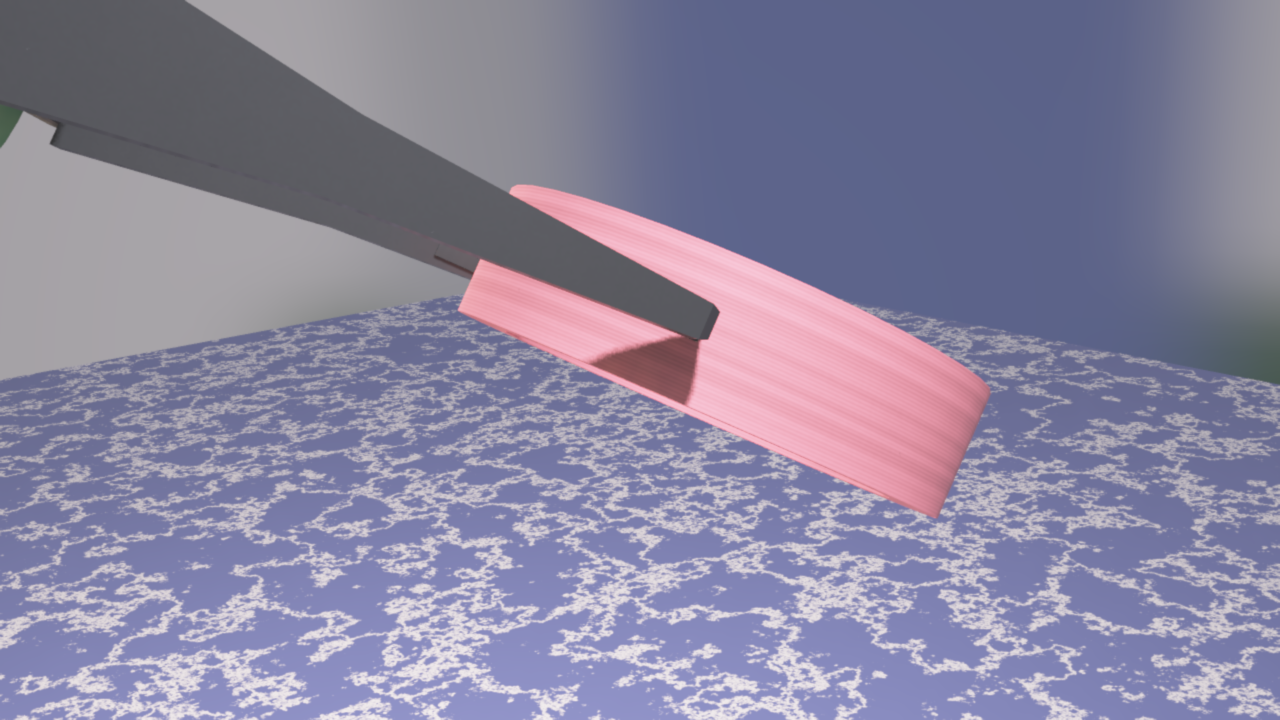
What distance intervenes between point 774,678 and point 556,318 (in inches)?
89.57

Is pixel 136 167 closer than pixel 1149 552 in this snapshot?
Yes

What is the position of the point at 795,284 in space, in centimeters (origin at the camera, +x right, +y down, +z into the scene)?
(2.3, -1.1, 21.5)

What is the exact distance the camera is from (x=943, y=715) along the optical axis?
2.274 m

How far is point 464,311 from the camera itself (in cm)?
24.5

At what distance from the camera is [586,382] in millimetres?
4293

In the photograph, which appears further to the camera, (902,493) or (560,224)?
(902,493)

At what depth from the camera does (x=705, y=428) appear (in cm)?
379.7

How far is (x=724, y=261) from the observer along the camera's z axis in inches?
8.48

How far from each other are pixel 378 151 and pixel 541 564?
2793mm

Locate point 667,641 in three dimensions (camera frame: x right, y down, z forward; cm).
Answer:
(5.0, 50.8, 257.2)

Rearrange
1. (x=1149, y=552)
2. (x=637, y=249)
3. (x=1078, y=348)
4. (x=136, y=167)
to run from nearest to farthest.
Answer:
(x=637, y=249) → (x=136, y=167) → (x=1149, y=552) → (x=1078, y=348)

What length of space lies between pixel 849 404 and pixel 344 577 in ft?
9.224

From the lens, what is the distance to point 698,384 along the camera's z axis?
0.703 ft

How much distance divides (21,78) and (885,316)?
4.871 metres

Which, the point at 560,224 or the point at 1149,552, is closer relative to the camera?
the point at 560,224

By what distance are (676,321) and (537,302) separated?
0.032m

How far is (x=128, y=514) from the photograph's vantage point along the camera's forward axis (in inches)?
131.53

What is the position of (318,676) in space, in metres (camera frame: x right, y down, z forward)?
(-0.563, 0.554, 2.497)

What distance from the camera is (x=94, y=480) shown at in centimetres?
359.4

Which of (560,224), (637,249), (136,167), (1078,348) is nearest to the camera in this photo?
(560,224)

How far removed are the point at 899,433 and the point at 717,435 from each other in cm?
351.9

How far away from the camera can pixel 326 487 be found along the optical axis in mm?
3467
